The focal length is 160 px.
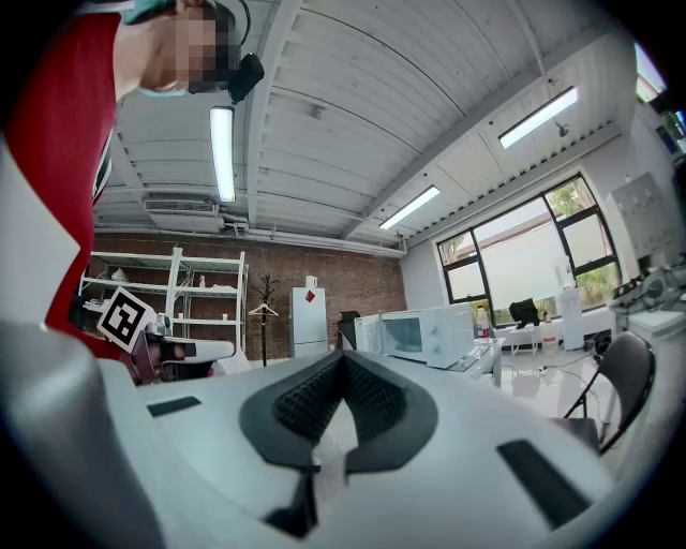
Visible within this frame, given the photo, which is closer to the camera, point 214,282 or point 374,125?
point 374,125

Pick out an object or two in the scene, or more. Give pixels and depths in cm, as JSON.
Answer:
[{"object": "microwave", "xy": [429, 335], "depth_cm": 59.2}]

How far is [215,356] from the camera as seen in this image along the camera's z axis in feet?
0.55

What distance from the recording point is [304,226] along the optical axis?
3.14m

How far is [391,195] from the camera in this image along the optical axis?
2.16m

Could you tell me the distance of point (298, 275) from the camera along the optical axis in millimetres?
2998

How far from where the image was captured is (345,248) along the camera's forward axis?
3.41 metres

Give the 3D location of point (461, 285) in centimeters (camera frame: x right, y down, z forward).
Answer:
(255.2, 26.4, 307.2)

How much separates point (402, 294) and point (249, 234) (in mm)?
3713

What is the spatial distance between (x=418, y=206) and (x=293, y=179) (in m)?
1.82

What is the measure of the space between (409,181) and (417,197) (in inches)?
9.69

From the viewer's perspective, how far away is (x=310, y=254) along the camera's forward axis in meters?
3.22

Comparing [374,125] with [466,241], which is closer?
[374,125]

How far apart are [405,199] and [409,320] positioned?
8.021 ft

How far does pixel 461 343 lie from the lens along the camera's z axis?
578mm

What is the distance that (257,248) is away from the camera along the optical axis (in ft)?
9.13

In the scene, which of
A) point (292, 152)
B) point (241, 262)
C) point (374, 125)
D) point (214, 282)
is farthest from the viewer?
point (214, 282)

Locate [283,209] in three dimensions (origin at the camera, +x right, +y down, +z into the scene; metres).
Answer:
(-1.040, -1.098, 2.568)
